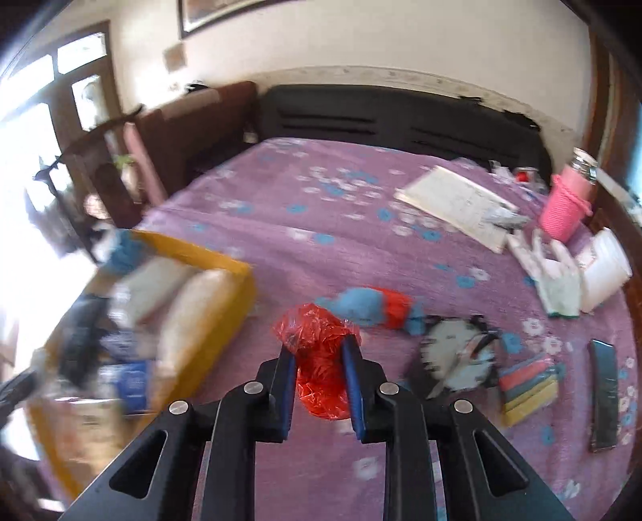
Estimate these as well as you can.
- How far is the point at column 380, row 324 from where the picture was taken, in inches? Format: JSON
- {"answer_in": 8.4}
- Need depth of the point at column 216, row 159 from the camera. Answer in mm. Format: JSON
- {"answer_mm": 1190}
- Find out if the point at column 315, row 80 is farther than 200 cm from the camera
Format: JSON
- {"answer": false}
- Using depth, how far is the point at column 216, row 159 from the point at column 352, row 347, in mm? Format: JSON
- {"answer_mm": 1410}
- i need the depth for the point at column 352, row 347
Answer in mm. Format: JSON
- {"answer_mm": 106}
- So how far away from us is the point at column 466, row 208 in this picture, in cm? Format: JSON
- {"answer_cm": 34.4}
